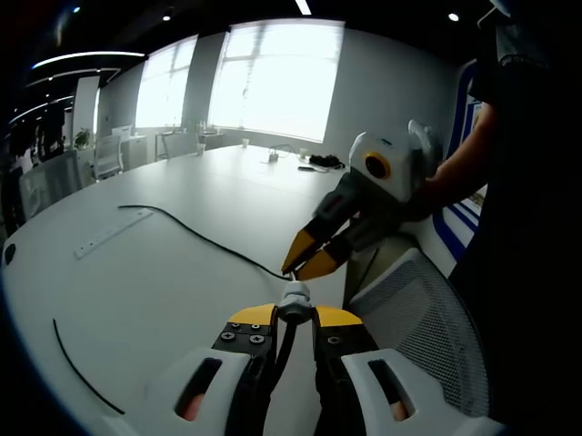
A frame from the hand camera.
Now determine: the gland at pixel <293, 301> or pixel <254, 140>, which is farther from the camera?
pixel <254, 140>
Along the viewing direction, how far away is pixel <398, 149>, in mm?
around 138 millimeters
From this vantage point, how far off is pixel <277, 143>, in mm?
around 2456 millimeters
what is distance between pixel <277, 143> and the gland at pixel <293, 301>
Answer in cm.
around 260.2 centimeters
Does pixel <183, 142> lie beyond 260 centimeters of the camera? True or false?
false
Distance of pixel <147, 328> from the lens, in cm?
around 19.9 centimeters
